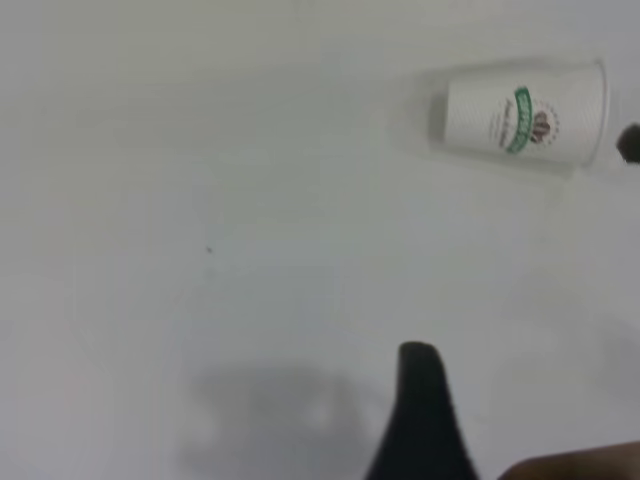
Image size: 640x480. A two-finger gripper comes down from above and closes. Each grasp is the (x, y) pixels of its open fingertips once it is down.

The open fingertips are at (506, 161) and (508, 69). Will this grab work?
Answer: Yes

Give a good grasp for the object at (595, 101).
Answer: [[511, 162], [532, 64]]

